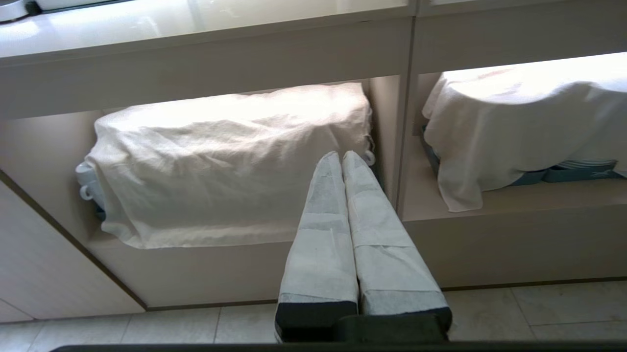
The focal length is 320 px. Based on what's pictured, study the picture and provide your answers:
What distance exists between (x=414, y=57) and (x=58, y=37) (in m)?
0.592

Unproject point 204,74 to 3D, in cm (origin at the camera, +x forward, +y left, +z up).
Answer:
(51.5, 17.6, 17.1)

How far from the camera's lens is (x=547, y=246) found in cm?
88.0

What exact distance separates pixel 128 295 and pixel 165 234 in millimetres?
338

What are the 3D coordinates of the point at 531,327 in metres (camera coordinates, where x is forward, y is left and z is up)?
(0.962, -0.662, -0.446)

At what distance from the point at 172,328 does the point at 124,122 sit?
2.281 ft

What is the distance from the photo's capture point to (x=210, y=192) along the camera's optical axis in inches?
32.37

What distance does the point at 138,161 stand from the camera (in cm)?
81.3

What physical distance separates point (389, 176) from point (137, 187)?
0.637 meters

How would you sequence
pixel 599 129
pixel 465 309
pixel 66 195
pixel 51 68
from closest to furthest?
pixel 51 68
pixel 599 129
pixel 66 195
pixel 465 309

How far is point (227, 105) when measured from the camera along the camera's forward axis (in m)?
0.868

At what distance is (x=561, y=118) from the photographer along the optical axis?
0.708 m

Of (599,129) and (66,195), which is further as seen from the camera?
(66,195)

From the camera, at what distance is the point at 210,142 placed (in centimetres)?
81.1

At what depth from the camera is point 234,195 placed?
819mm

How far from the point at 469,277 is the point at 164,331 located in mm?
1012

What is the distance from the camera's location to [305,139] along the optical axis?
0.752m

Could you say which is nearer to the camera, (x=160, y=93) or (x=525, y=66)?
(x=160, y=93)

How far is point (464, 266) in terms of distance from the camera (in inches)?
37.32

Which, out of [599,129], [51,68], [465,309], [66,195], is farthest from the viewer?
[465,309]

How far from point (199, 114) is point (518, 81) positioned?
2.557 ft

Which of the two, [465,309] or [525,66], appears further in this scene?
[465,309]

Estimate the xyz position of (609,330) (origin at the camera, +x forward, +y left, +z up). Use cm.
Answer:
(93.5, -86.6, -44.2)
